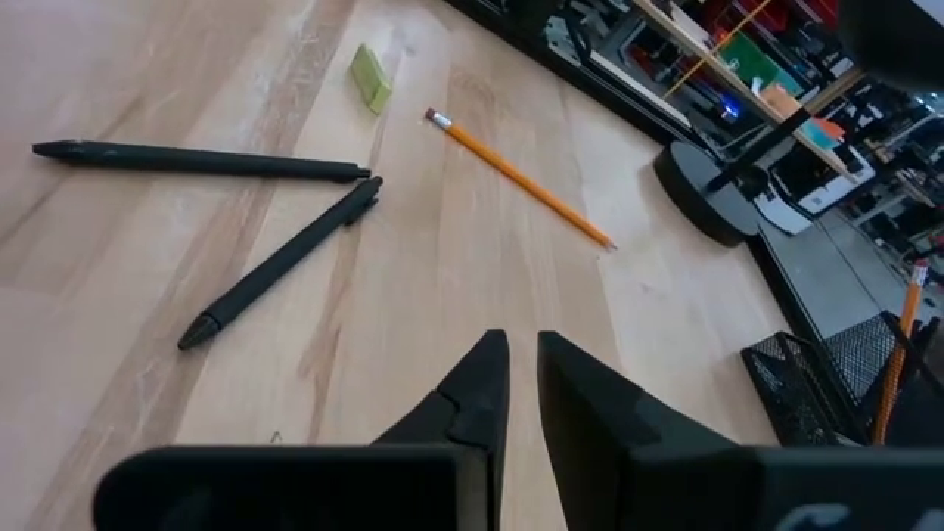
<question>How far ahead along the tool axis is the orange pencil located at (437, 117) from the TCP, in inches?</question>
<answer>The approach depth from the fingertips to the orange pencil located at (437, 117) is about 11.0 in.</answer>
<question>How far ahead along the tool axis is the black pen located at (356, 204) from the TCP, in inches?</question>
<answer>The approach depth from the fingertips to the black pen located at (356, 204) is about 6.1 in.</answer>
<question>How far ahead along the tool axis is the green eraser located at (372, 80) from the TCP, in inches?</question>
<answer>The approach depth from the fingertips to the green eraser located at (372, 80) is about 9.9 in.</answer>
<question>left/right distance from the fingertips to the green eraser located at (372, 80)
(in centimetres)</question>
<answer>Relative to the jaws, the side-to-side position of the green eraser located at (372, 80) is 8.0 cm left.</answer>
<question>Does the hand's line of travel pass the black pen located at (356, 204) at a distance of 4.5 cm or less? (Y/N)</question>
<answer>N</answer>
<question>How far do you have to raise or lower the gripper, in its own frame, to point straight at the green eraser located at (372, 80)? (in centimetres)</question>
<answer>For the arm to point straight at the green eraser located at (372, 80), its up/down shift in the gripper's own frame is 6.1 cm up.</answer>
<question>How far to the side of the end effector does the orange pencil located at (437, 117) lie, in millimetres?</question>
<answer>Lining my fingers up with the orange pencil located at (437, 117) takes a sideways move of 39 mm left.</answer>
